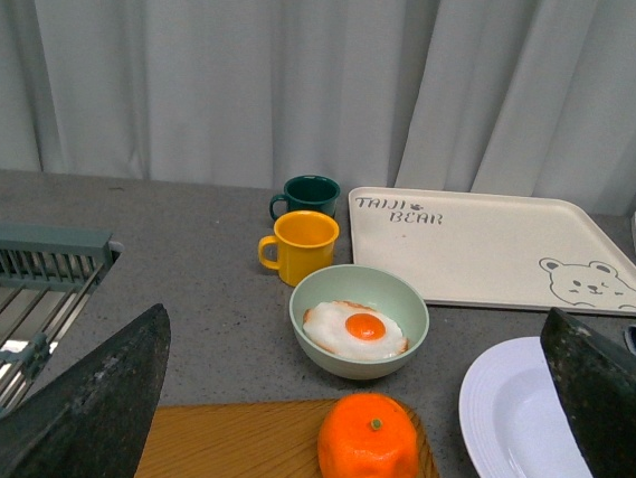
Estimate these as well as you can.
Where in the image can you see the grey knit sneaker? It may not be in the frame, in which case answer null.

null

Can you see the dish rack? Return a boolean.

True

